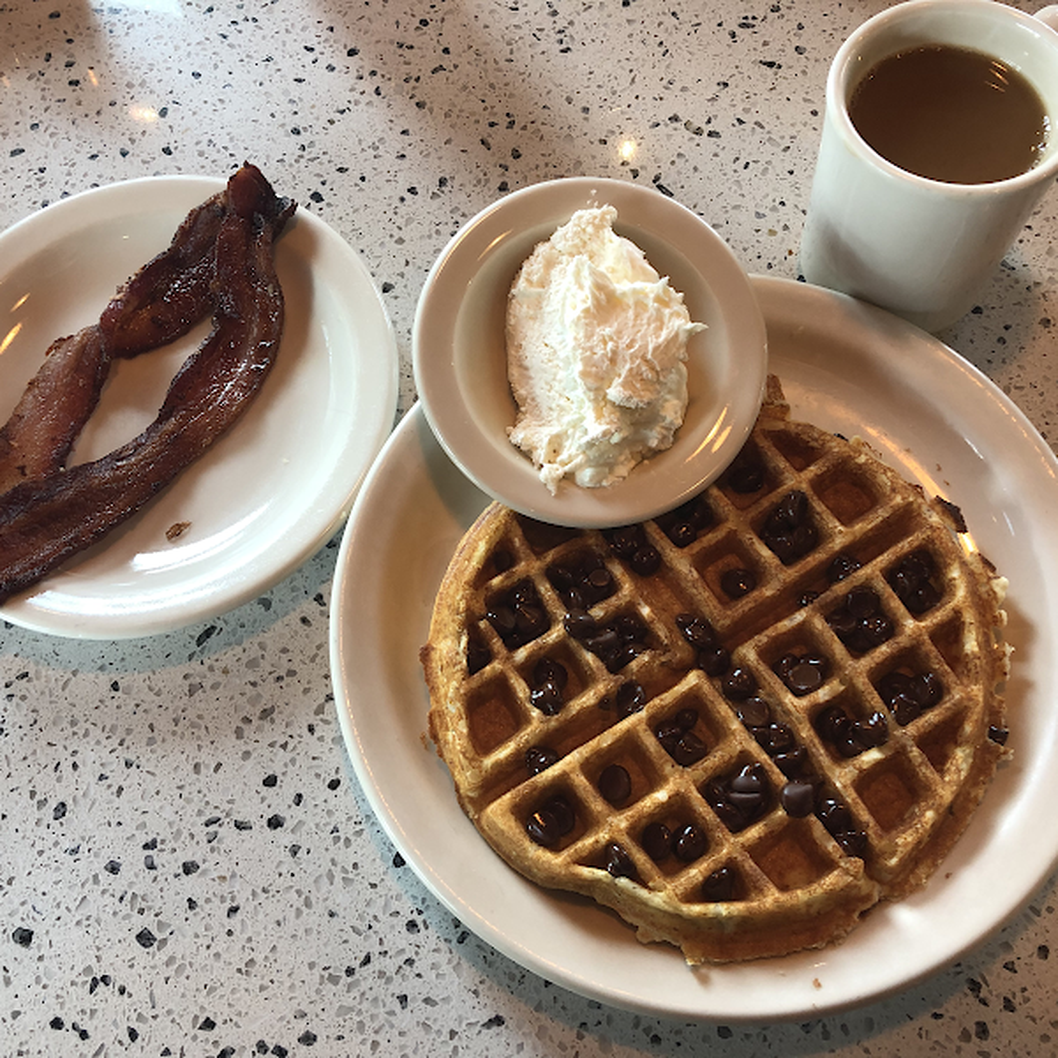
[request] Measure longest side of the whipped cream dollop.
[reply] 8.8 cm
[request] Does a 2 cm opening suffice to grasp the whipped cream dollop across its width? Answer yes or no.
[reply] no
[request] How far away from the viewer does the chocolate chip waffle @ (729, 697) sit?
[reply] 39.7 cm
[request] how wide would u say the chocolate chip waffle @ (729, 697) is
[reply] 17.8 cm
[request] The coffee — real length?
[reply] 6.6 cm
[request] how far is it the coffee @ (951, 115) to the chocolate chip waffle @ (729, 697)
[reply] 20.7 cm
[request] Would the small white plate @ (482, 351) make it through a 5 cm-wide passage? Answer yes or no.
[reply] no
